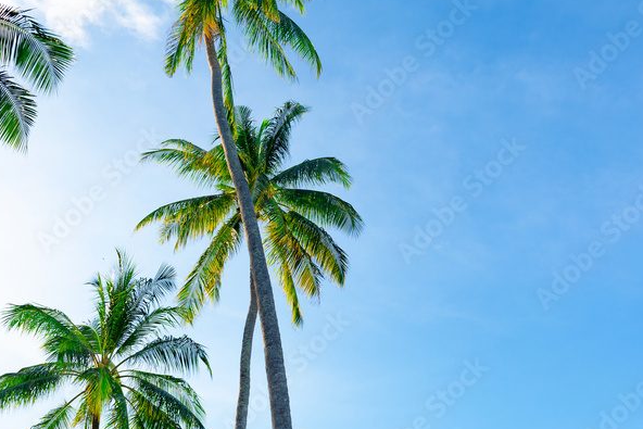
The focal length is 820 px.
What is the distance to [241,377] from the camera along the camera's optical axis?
23.2 metres

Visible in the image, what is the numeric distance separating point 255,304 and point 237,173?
19.4 feet

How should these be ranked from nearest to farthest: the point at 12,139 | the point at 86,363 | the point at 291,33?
the point at 12,139 → the point at 291,33 → the point at 86,363

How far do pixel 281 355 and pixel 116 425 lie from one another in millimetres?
9263

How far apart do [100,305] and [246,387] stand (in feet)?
19.3

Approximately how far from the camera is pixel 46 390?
23.6m

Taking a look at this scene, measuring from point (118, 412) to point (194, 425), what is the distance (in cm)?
243

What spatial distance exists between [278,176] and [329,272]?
129 inches

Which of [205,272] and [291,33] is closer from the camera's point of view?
[291,33]

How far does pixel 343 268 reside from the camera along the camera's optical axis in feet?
80.6

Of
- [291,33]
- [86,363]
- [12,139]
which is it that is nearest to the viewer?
[12,139]

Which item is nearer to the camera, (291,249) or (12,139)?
(12,139)

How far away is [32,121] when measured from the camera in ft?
56.8

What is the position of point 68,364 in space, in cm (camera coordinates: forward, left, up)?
(2396, 736, -436)

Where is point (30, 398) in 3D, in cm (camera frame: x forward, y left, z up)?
(2333, 824, -520)

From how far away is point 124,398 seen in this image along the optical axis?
2387 centimetres

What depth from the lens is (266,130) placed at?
25669mm

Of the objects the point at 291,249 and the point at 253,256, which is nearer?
the point at 253,256

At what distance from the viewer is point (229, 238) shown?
2487 centimetres

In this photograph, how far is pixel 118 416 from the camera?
23.6 metres

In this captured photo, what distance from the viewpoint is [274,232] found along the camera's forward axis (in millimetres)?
24372

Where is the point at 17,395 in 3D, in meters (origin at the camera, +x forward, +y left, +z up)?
(23.09, 8.52, -5.09)

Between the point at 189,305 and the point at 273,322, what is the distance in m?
8.08
